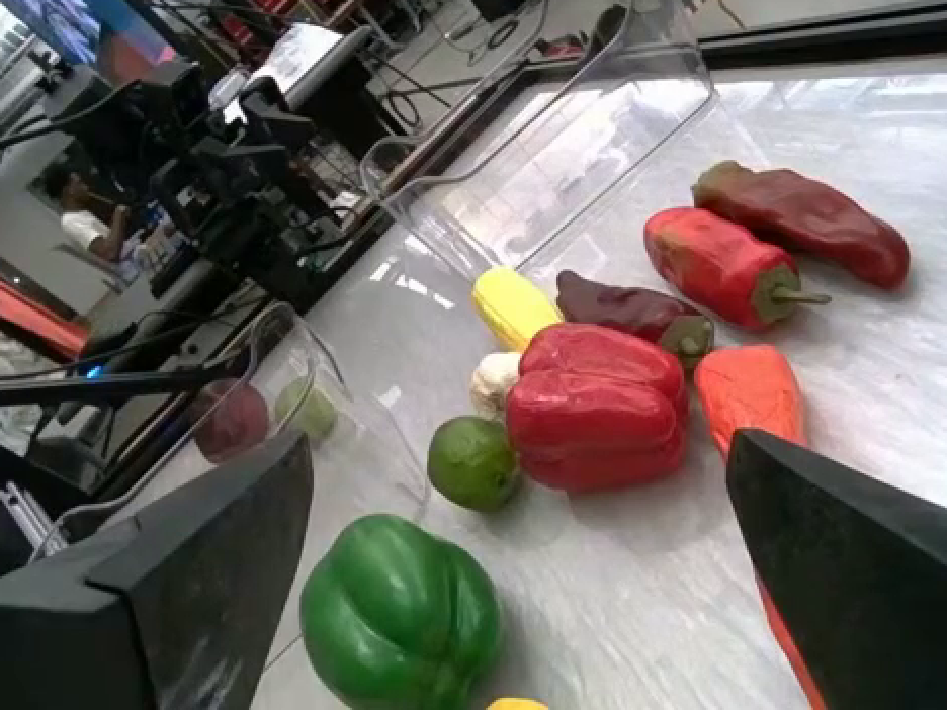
Which of the gripper's sides, right or left, faces away from the orange carrot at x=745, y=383 from the wrist camera's view?
left

From the camera's view, would pushing the red pepper at x=731, y=272 on its left side make it slide toward the lime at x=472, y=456?
no

If you edit the photo so the red pepper at x=731, y=272 and the lime trade places, would the red pepper at x=731, y=272 then be on the left or right of the lime?
left

